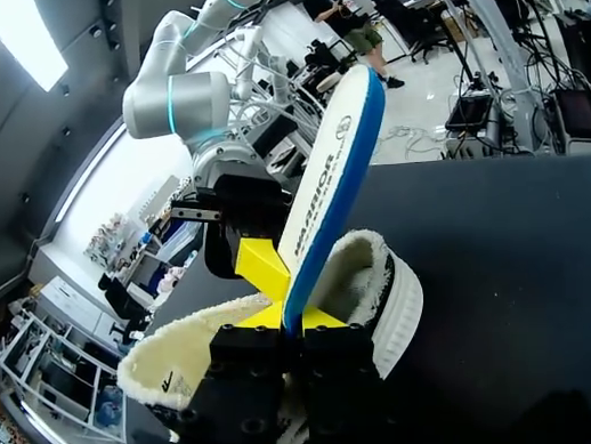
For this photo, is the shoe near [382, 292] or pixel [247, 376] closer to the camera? Pixel [247, 376]
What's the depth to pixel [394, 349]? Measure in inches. About 3.7 in
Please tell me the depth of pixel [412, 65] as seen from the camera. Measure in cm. About 249.9 cm
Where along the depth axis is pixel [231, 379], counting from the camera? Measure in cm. About 6.4 cm
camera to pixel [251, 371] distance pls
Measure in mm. About 69 mm
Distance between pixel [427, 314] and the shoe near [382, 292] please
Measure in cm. About 5.4 cm
